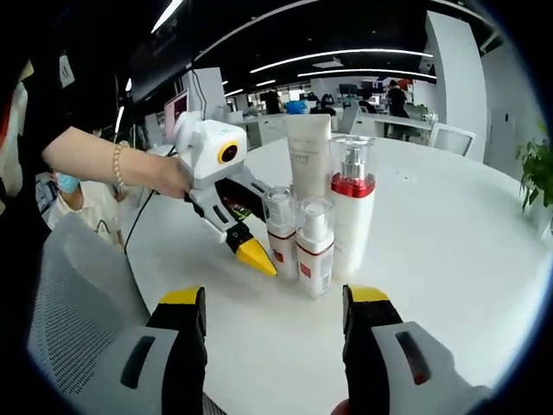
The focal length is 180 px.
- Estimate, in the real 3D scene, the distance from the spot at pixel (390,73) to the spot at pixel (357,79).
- Roughly 1.04 m in a straight line.
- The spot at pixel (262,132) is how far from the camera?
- Approximately 2.97 m.
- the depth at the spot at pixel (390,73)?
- Close to 3.22 m.
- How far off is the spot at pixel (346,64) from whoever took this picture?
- About 3.62 m.
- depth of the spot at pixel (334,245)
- Roughly 0.19 m from the viewpoint.
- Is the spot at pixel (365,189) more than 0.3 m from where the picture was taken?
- no
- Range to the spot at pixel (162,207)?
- Looks like 0.49 m.
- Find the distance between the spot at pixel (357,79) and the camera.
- It's about 3.69 m away.
